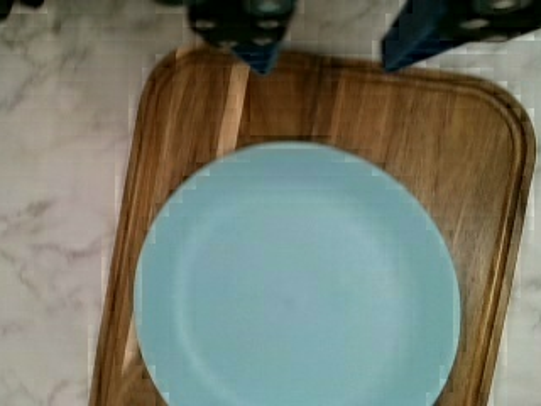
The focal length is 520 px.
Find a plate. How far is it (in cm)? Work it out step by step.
Position in the image: (296, 296)
Endpoints: (137, 274), (453, 274)
Span in pixels = 453 - 137 = 316 px
Real span: about 24.5 cm
Depth = focal length * real span / span in pixels = 520 * 24.5 / 316 = 40.3 cm
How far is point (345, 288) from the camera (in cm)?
41.6
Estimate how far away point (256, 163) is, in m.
0.417
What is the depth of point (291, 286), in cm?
42.5
